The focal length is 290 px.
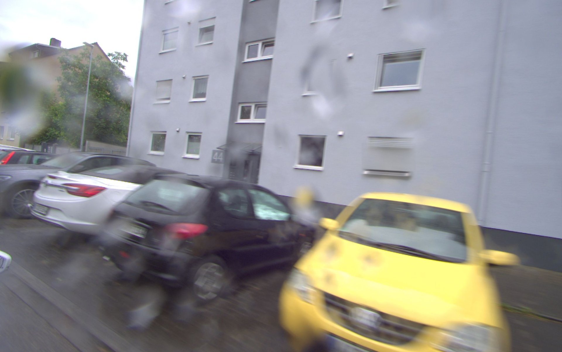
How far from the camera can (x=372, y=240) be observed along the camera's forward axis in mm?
3889

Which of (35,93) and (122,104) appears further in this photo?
(35,93)

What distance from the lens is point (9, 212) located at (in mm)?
6023

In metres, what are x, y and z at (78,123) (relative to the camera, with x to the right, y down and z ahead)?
(-14.53, -4.13, 20.65)

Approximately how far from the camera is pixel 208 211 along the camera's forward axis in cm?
333

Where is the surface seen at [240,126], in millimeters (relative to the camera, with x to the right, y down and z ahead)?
(-1905, -2529, 13273)

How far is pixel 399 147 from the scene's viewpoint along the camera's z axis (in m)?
9.38

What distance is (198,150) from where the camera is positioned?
14517mm

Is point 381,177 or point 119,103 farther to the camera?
point 119,103

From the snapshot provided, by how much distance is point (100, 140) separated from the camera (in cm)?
2106

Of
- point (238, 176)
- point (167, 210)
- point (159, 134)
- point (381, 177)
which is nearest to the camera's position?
point (167, 210)

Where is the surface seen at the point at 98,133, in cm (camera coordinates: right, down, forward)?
(-1286, -337, 2023)

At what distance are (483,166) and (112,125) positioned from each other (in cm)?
2238

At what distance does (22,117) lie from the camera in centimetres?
2485

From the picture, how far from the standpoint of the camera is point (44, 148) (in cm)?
2372

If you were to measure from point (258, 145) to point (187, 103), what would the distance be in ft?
16.5

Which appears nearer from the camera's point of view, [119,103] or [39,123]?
[119,103]

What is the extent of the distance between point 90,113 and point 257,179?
14969mm

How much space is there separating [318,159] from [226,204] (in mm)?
10990

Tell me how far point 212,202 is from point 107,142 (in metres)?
21.8

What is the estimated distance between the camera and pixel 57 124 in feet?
82.1

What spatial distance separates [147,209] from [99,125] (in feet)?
68.1

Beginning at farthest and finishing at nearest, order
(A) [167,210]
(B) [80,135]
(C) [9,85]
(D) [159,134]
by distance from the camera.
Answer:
1. (C) [9,85]
2. (B) [80,135]
3. (D) [159,134]
4. (A) [167,210]
